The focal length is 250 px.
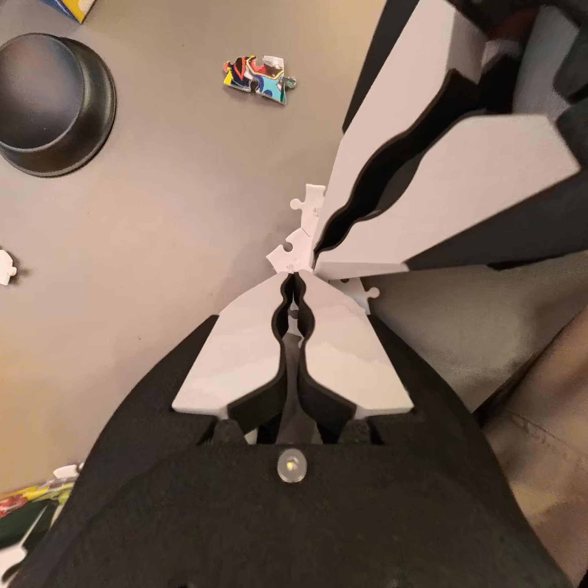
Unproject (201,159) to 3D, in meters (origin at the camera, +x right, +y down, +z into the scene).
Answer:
(-0.058, -0.084, 0.154)

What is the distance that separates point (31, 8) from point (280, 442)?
32.7 centimetres

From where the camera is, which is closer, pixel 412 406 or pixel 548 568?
pixel 548 568

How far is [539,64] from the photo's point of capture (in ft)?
0.206

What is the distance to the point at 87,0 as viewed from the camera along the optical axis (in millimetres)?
157

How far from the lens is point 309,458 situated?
5.0 centimetres

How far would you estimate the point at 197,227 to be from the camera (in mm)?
153

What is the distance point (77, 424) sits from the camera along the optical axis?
0.158m

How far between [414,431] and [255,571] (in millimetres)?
41

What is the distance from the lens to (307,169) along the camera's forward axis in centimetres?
14.8

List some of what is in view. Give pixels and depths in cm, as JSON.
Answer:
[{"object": "grey table", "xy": [190, 222], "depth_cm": 15.4}, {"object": "part-built colourful shell", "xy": [25, 509], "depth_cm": 9.4}, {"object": "black bowl", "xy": [47, 105], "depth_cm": 14.9}]

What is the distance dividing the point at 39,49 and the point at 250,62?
0.130 m

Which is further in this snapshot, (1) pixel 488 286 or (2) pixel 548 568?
(1) pixel 488 286

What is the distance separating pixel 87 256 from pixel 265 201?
12.1cm

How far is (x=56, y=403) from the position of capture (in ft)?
0.523

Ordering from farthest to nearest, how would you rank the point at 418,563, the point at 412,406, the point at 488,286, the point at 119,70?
the point at 119,70 → the point at 488,286 → the point at 412,406 → the point at 418,563

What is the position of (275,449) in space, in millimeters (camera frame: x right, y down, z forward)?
(-4, 32, 51)

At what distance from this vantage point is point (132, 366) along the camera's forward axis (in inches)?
6.12
